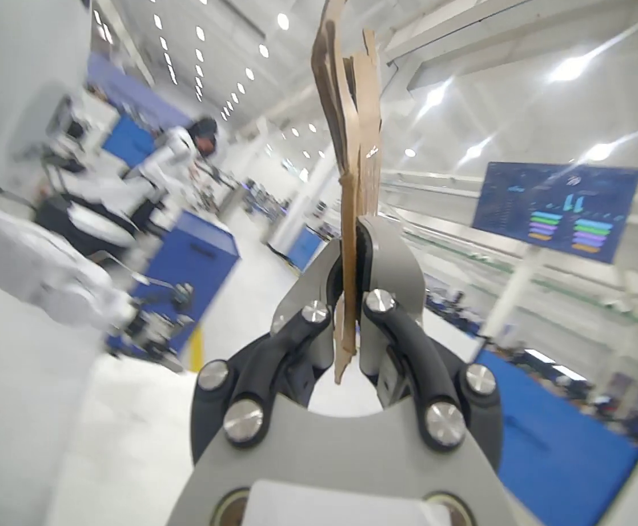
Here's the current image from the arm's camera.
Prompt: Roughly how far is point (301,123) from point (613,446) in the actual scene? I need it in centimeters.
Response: 788.0

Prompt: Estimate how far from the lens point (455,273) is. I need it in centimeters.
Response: 504.6

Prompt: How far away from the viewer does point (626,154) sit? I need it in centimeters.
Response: 282.5

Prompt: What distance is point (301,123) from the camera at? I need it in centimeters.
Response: 715.9

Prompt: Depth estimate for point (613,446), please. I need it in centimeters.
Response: 190.3

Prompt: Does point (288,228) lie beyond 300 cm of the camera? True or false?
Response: True

